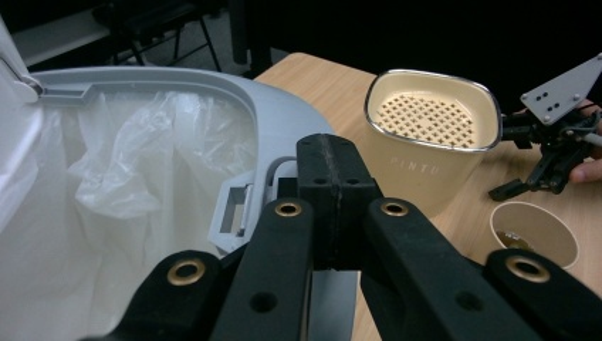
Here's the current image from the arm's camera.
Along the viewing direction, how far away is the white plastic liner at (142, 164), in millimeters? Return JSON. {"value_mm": 183}
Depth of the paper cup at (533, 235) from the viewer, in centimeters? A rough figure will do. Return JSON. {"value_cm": 33}
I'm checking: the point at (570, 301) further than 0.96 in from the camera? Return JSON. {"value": true}
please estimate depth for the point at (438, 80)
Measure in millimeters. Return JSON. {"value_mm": 392}
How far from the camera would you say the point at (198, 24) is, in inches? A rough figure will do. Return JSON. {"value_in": 91}
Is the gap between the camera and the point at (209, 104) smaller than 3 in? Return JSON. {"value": false}
